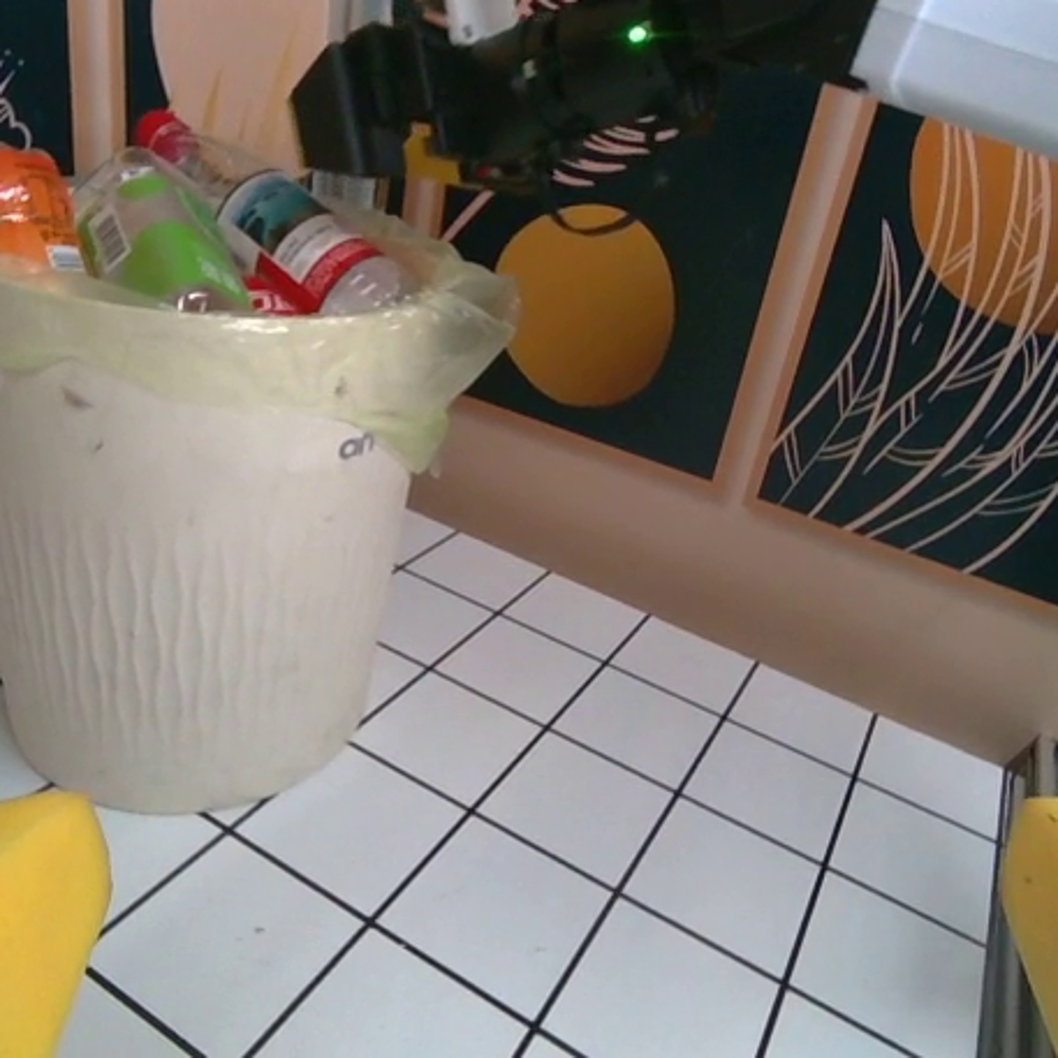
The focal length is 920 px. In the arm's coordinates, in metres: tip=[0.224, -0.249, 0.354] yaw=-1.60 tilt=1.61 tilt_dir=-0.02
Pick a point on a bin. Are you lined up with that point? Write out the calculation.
Bin: pixel (151, 572)
Going straight down, the gripper lands: below the image
Offset right in the image ≈ -0.161 m
Offset up in the image ≈ 0.302 m
Image right, in the arm's axes = (cos(yaw), sin(yaw)) = (cos(-1.60), sin(-1.60)) = (-0.029, -1.000)
Image up, in the arm's axes = (-sin(yaw), cos(yaw)) = (1.000, -0.029)
Move = offset right · image right + offset up · image up = -0.161 · (-0.029, -1.000) + 0.302 · (1.000, -0.029) = (0.307, 0.152) m
Target = tip + move = (0.224, -0.249) + (0.307, 0.152) = (0.531, -0.097) m
Distance to move = √(0.307² + 0.152²) = 0.343 m
Lined up (within 0.02 m)? 0.343 ≥ 0.02, so no
